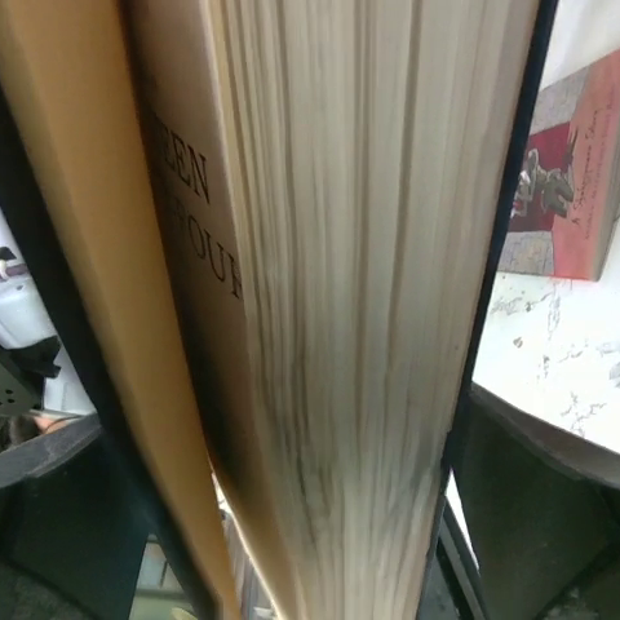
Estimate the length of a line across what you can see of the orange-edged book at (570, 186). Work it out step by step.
Real size ≈ 12.9 cm
Endpoints: (548, 275), (602, 58)
Size in the image = √((602 − 548)² + (275 − 58)²) = 224 px
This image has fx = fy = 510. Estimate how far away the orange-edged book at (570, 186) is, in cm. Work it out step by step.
Distance from the camera = focal length × real size / size in the image = 510 × 12.9 / 224 = 29.4 cm
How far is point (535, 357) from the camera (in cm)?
32.5
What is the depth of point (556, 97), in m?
0.333
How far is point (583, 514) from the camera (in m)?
0.068
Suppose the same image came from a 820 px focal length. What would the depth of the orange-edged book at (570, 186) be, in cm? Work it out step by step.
Distance from the camera = focal length × real size / size in the image = 820 × 12.9 / 224 = 47.2 cm
